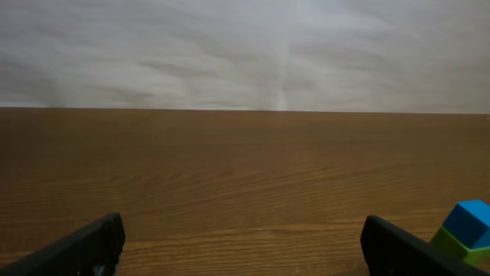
The green cube @ (458, 247) is positioned to the gripper's right.
The arm's lateral step to align the jaws with the blue cube @ (472, 222) is twenty centimetres to the right.
The forward distance from the fingertips along the tool axis to the green cube @ (458, 247) is nine centimetres.
The blue cube @ (472, 222) is at a depth of twenty-two centimetres.
